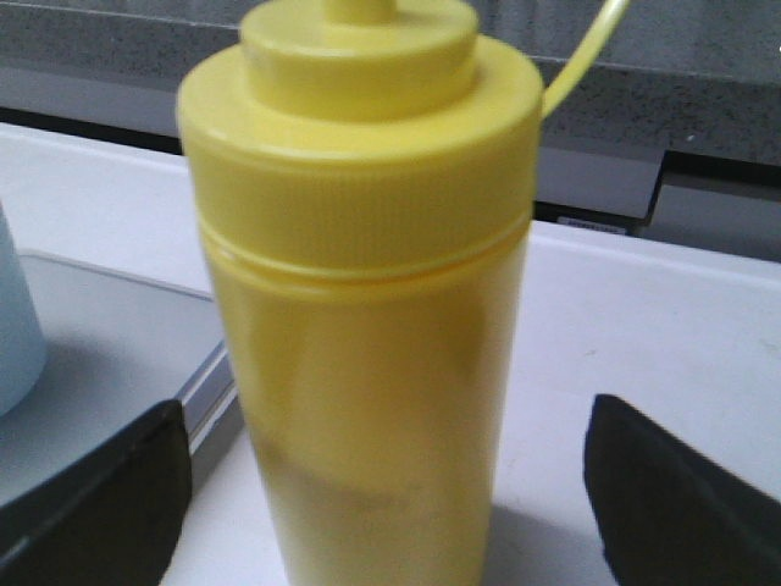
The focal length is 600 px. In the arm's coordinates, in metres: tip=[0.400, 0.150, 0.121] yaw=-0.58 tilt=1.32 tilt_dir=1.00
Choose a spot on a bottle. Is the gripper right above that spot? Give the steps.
Bottle: pixel (361, 139)
Spot straight below the gripper: (402, 443)
Offset right in the picture ≈ -0.004 m
Offset up in the picture ≈ 0.002 m
Picture right, in the arm's axes = (cos(yaw), sin(yaw)) = (cos(-0.58), sin(-0.58)) = (0.836, -0.548)
Picture up, in the arm's axes = (-sin(yaw), cos(yaw)) = (0.548, 0.836)
Move = offset right * picture right + offset up * picture up = -0.004 * (0.836, -0.548) + 0.002 * (0.548, 0.836) = (-0.002, 0.004) m
Target = tip + move = (0.400, 0.150) + (-0.002, 0.004) = (0.398, 0.154) m
Distance to move = sqrt((-0.002)^2 + 0.004^2) = 0.004 m
Lined up (within 0.02 m)? 0.004 < 0.02, so yes
